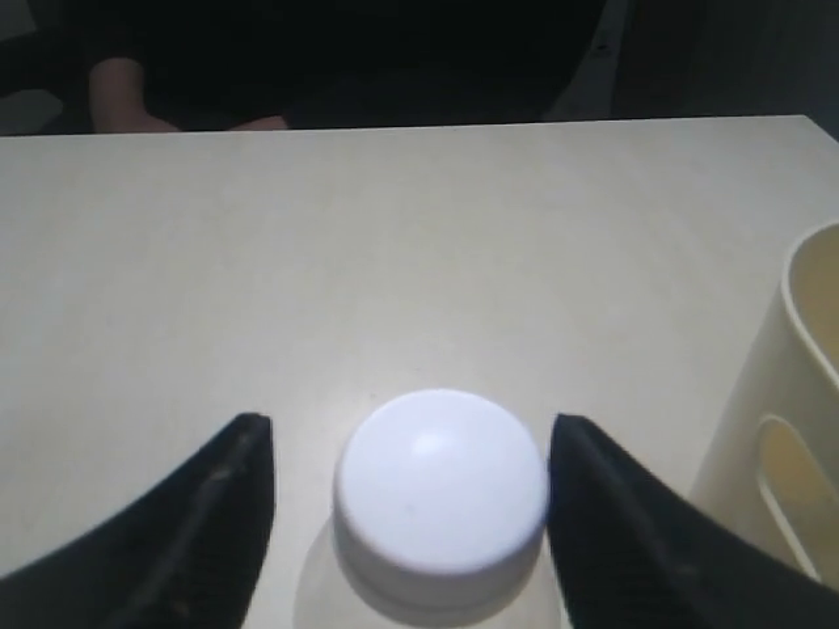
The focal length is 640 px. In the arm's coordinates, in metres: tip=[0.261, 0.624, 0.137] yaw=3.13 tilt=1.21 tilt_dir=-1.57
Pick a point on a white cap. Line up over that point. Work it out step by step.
White cap: pixel (439, 492)
Spot straight below the gripper: (414, 458)
Gap right in the picture ≈ 0.004 m
Gap up in the picture ≈ -0.008 m
Picture right, in the arm's axes = (cos(yaw), sin(yaw)) = (cos(3.13), sin(3.13)) = (-1.000, 0.012)
Picture up, in the arm's axes = (-sin(yaw), cos(yaw)) = (-0.012, -1.000)
Move = gap right · picture right + gap up · picture up = 0.004 · (-1.000, 0.012) + (-0.008) · (-0.012, -1.000) = (-0.004, 0.008) m
Goal = tip + move = (0.261, 0.624) + (-0.004, 0.008) = (0.257, 0.632) m
Length of the move = √((-0.004)² + 0.008²) = 0.009 m
Lined up before the move (within 0.02 m)? 0.009 < 0.02, so yes
